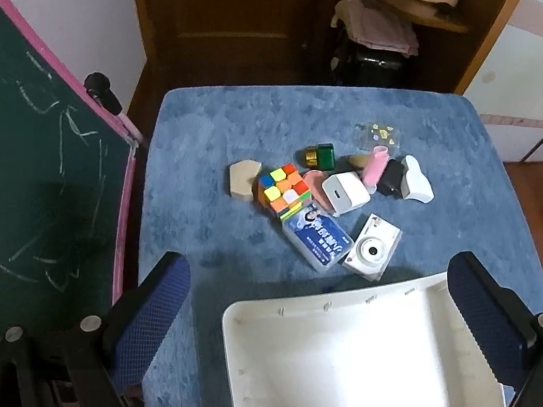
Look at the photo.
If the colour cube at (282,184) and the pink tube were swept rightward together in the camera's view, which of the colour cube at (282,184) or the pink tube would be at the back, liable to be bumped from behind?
The colour cube.
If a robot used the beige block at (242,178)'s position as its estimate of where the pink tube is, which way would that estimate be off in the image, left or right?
Left.
